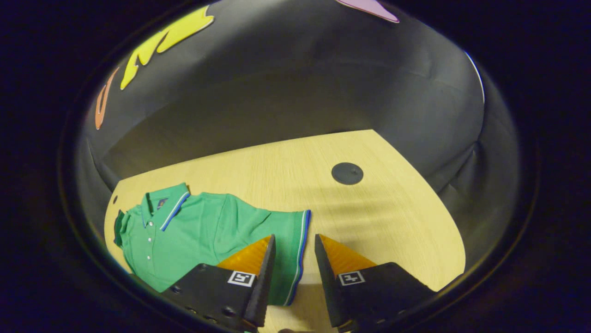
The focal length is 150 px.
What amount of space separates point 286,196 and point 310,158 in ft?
0.337

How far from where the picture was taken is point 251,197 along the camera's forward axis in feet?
0.700

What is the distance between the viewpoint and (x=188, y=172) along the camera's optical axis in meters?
0.288

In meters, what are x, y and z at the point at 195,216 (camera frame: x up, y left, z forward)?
(-0.086, 0.166, 0.192)

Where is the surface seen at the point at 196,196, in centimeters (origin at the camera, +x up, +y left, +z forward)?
(-5.4, 18.3, 22.4)

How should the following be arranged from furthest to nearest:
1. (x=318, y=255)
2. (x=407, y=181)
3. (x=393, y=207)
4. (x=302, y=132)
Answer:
(x=302, y=132) → (x=407, y=181) → (x=393, y=207) → (x=318, y=255)

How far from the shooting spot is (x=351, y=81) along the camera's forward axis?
220 mm

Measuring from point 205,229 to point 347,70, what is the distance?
382 millimetres

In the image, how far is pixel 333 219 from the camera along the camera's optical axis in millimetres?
170

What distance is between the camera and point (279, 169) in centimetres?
25.9

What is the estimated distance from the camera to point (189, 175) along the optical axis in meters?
0.279

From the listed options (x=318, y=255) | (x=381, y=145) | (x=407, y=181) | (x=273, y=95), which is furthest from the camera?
(x=381, y=145)

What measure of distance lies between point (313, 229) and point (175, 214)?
9.82 inches

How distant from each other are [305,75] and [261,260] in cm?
29.3

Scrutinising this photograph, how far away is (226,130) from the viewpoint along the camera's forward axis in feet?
0.926

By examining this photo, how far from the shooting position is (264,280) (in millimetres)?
70

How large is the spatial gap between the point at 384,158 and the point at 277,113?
9.16 inches

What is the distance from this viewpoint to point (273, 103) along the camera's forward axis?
0.822ft

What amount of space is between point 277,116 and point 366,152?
19.6 cm

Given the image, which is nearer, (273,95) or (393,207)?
(393,207)

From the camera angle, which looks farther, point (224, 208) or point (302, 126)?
point (302, 126)

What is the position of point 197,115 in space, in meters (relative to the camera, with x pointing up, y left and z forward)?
(0.126, 0.200, 0.232)

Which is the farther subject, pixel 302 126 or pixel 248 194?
pixel 302 126
